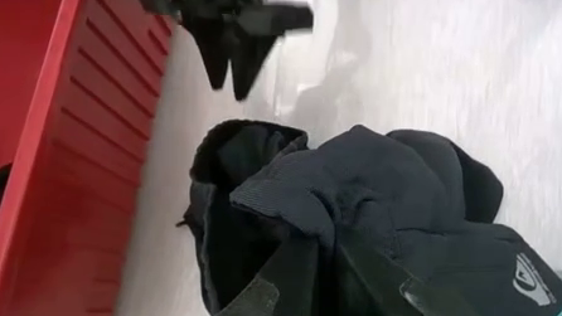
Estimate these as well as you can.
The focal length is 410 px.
Prompt: Camera-to-surface at (x=95, y=270) range?
Options: 4327 millimeters | 1990 millimeters | 421 millimeters | 916 millimeters
Response: 421 millimeters

Prompt: Camera-to-surface at (x=19, y=124) range?
Options: 336 millimeters | 556 millimeters
Response: 556 millimeters

Prompt: Camera-to-surface at (x=362, y=272) range?
Options: 134 millimeters | 76 millimeters
Response: 76 millimeters

Prompt: Camera-to-surface at (x=260, y=15) range?
Options: 152 millimeters | 727 millimeters | 70 millimeters | 332 millimeters
Response: 332 millimeters

Prompt: Camera-to-surface at (x=305, y=314) range?
Options: 29 millimeters | 61 millimeters | 13 millimeters | 130 millimeters
Response: 61 millimeters

Prompt: Camera-to-surface at (x=172, y=5) range?
Options: 853 millimeters | 543 millimeters | 220 millimeters | 346 millimeters
Response: 346 millimeters

Prompt: Estimate the distance between the camera and the surface at (x=72, y=33).
Options: 166 millimeters | 1517 millimeters | 347 millimeters | 725 millimeters
Response: 347 millimeters

